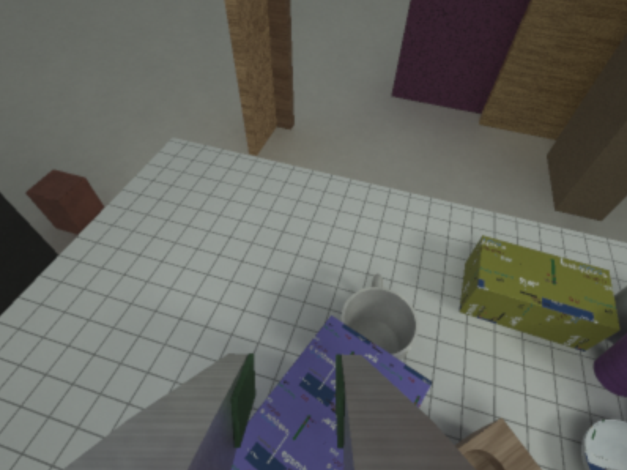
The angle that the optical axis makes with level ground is 50°.
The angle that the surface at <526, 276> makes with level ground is 0°.
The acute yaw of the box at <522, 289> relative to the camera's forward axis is 70°.
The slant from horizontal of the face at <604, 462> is 0°.
